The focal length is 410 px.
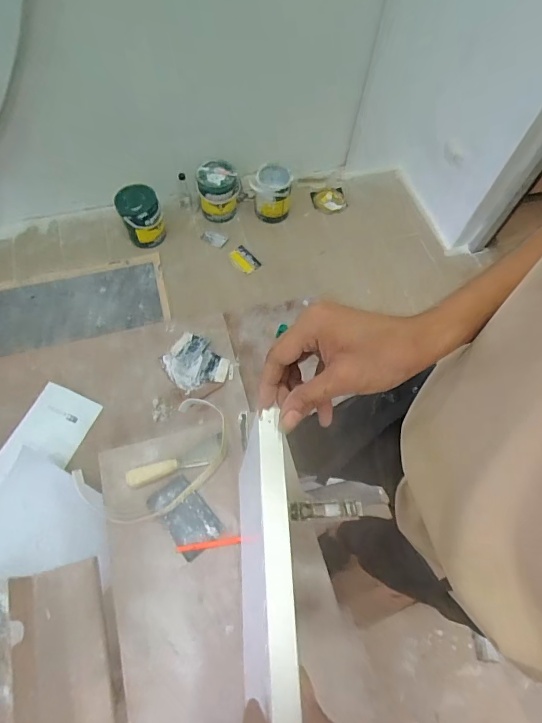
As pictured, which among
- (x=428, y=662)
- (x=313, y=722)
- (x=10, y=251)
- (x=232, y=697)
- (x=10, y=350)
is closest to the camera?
(x=313, y=722)

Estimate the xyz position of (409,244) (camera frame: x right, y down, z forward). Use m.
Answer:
(0.693, -0.587, 2.039)

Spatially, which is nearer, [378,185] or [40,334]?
[40,334]

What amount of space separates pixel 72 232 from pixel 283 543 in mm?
1892

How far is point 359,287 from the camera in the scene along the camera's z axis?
2040 mm

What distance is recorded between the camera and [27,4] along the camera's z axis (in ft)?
3.880

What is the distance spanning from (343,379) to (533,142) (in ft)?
6.212

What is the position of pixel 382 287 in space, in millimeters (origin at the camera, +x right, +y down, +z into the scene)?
(561, -372, 2037)

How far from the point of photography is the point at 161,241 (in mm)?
1838

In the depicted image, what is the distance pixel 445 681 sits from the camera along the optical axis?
0.696 m

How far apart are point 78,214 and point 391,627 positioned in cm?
190.8

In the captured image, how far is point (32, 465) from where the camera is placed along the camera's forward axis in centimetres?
129.4

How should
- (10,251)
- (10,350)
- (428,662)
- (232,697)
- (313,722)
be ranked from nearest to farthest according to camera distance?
(313,722) < (232,697) < (428,662) < (10,350) < (10,251)

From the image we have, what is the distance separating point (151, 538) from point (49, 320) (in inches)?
52.74

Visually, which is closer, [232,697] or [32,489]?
[232,697]

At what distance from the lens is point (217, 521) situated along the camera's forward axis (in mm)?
642

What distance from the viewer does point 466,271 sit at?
2029mm

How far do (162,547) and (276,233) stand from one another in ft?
5.506

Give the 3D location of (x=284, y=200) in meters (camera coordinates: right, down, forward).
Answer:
(0.065, -0.763, 1.929)

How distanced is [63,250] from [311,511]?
1.870 meters

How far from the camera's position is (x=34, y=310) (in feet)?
5.593

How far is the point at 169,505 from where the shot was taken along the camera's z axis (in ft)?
2.090

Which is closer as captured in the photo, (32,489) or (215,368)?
(32,489)
